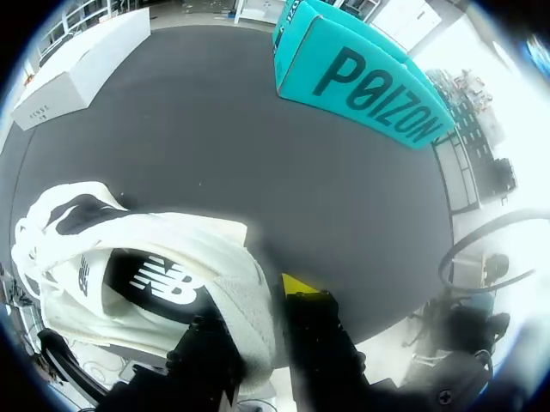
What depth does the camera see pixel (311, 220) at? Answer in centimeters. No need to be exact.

approximately 22cm

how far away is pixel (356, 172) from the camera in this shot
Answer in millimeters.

approximately 262mm

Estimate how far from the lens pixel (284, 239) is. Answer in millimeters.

approximately 207mm

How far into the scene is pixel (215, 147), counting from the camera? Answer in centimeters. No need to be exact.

approximately 21cm

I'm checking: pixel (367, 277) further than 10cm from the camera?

yes

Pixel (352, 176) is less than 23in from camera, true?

yes

